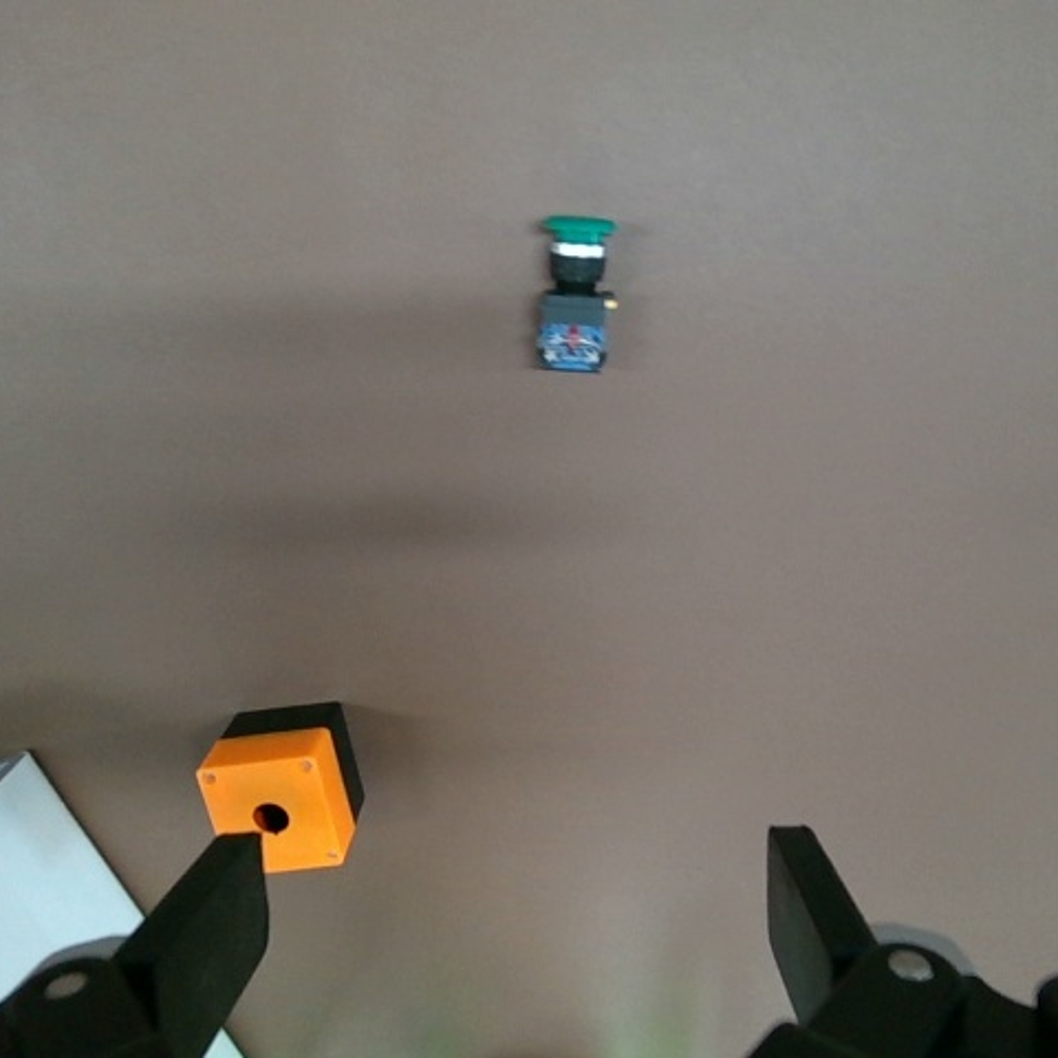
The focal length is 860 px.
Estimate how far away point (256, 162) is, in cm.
44.3
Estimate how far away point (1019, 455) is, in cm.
49.6
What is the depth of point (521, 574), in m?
0.522
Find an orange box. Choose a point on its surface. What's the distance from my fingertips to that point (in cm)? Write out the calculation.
Where the fingertips would meet: pixel (518, 843), depth ~ 16.4 cm
Orange box: pixel (276, 783), depth ~ 50.0 cm
Ahead = object depth - fingertip depth = 50.0 - 16.4 = 33.6 cm
Right of the fingertips ~ -16.4 cm
Down from the fingertips ~ 8.8 cm
Distance = sqrt(ahead**2 + right**2 + down**2) = sqrt(33.6**2 + (-16.4)**2 + 8.8**2) = 38.4 cm
